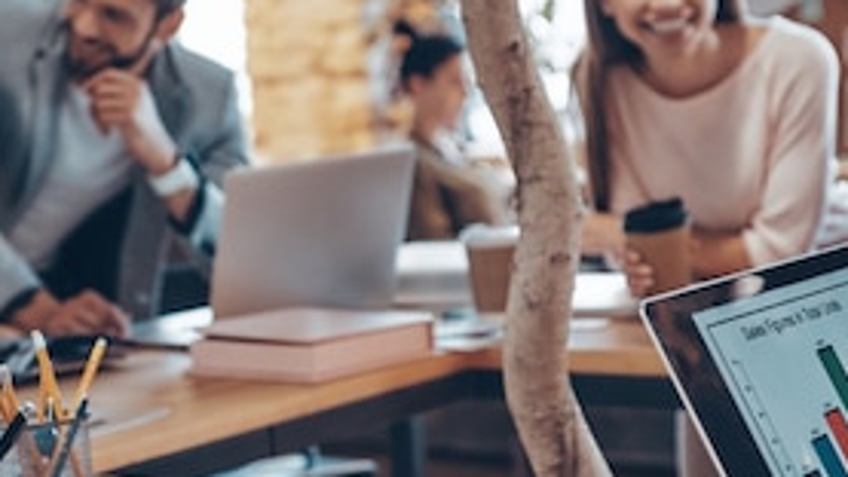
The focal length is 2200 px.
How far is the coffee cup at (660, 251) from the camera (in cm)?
327.7
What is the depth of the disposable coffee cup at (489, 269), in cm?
360.9
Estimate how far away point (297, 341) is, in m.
3.197
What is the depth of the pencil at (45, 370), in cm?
214.1
